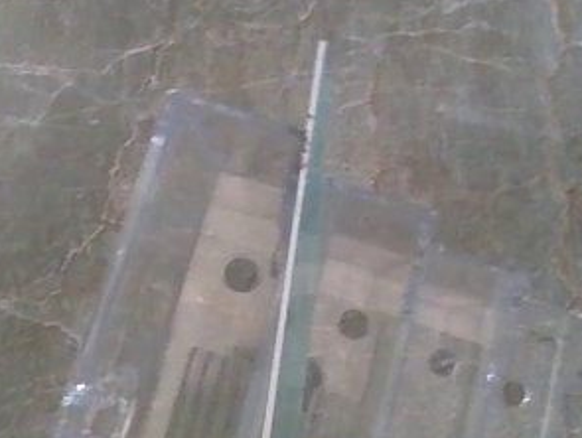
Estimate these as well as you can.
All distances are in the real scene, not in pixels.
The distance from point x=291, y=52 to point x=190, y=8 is 3.3 centimeters.
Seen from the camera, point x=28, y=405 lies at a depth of 19.9 centimeters.
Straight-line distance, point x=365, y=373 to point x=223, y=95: 8.7 centimeters.
